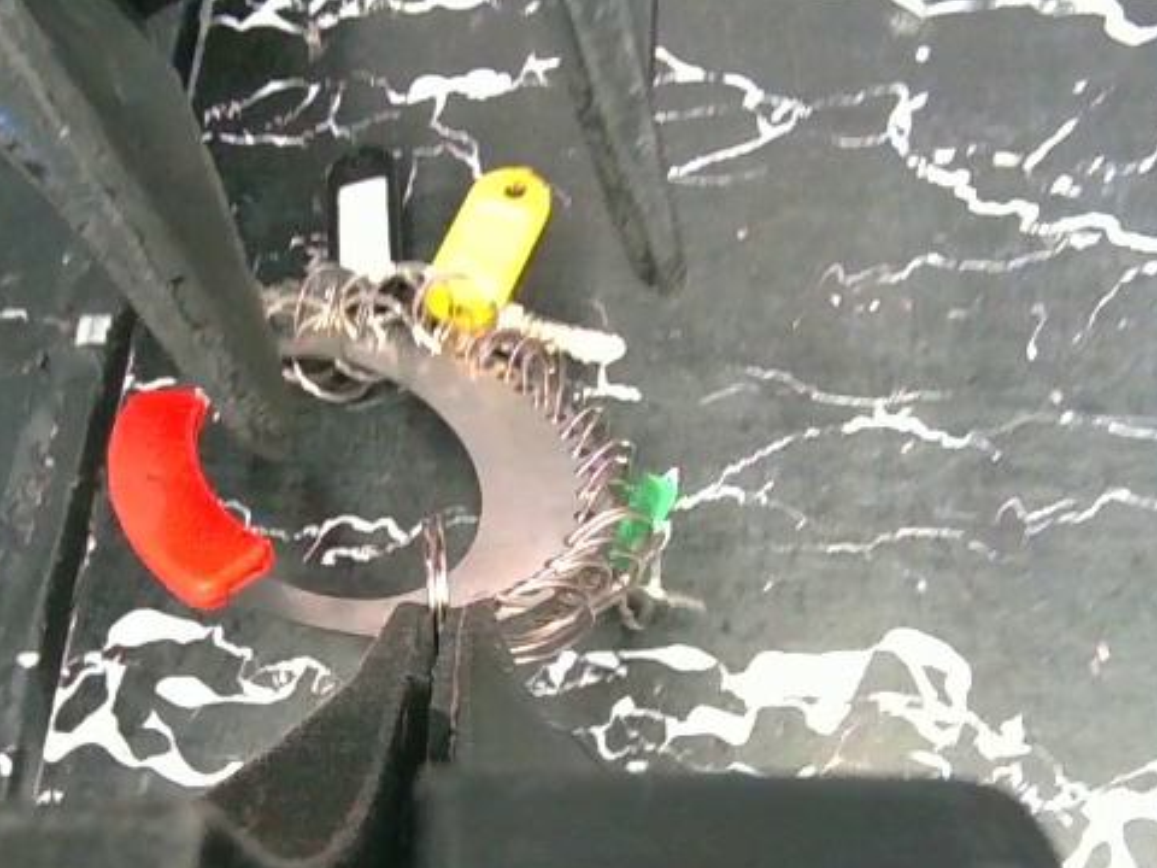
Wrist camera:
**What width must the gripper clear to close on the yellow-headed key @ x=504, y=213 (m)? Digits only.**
0.020

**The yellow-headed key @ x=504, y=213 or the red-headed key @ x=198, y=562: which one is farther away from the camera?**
yellow-headed key

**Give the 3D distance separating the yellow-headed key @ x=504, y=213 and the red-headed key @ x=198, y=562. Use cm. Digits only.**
12.9

